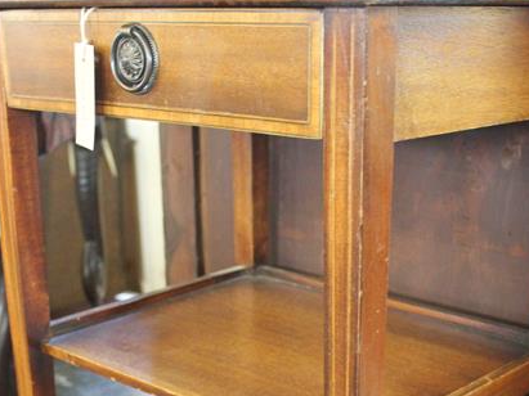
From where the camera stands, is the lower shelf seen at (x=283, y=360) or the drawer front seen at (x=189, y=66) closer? the drawer front
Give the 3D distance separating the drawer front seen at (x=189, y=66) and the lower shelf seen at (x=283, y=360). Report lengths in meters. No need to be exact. 0.35 meters
